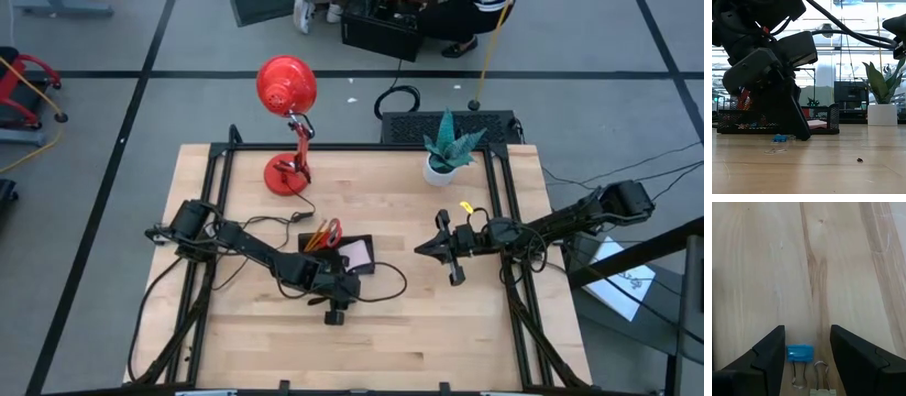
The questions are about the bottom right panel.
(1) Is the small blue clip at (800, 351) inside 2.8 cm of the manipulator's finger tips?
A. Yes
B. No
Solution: A. Yes
